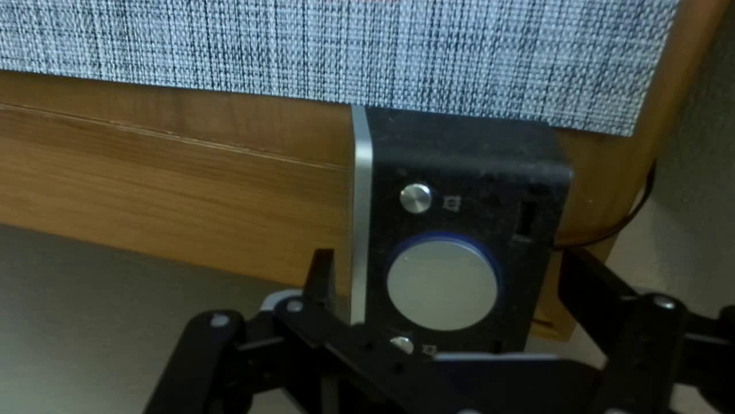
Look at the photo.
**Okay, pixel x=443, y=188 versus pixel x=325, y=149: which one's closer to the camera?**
Pixel x=443, y=188

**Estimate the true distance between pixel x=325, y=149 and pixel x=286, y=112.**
0.025 m

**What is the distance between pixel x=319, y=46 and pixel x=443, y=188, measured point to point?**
0.091 m

